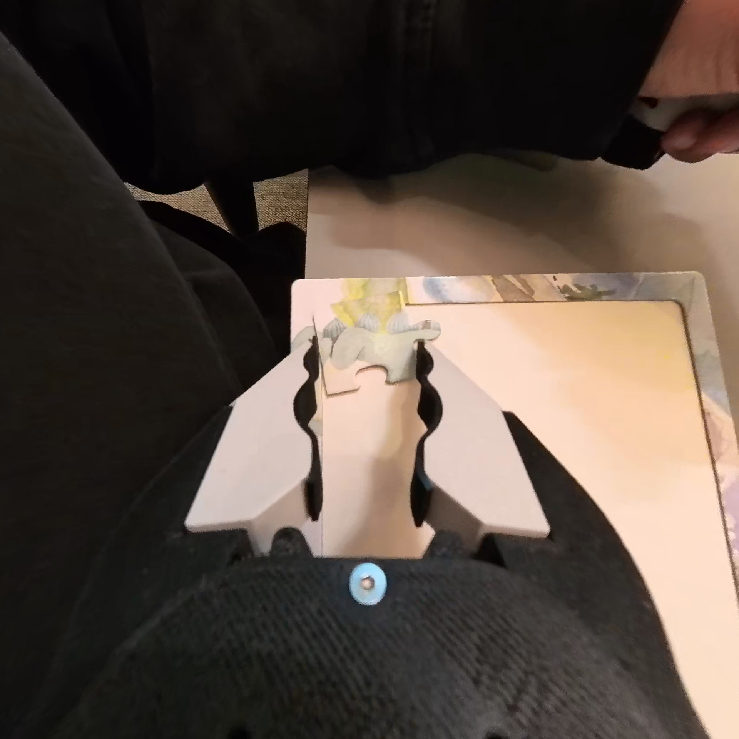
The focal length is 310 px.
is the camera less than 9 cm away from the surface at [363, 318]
no
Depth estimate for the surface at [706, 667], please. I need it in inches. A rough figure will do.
Depth: 5 in.
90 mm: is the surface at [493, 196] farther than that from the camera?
yes
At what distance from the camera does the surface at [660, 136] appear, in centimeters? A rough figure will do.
The surface at [660, 136] sits about 14 cm away.
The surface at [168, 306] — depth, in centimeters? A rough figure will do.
12 cm from the camera.
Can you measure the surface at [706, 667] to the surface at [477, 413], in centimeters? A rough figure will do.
I get 17 cm.
